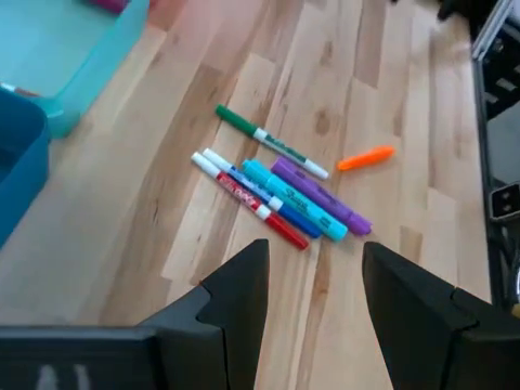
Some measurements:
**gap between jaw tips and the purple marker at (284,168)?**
24.6 cm.

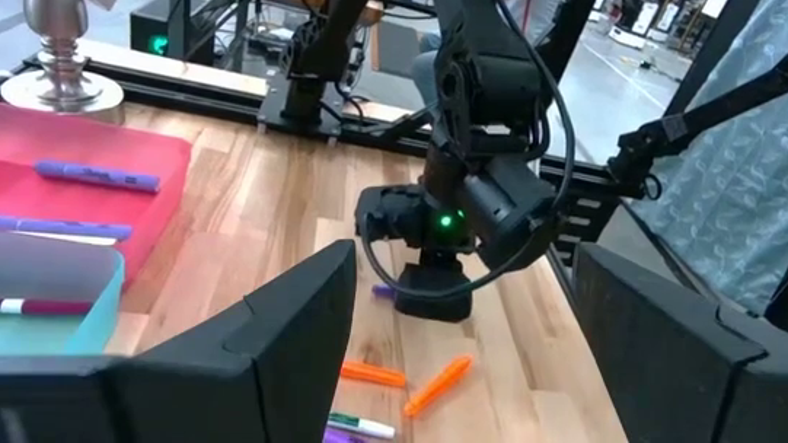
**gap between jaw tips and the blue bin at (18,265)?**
42.4 cm.

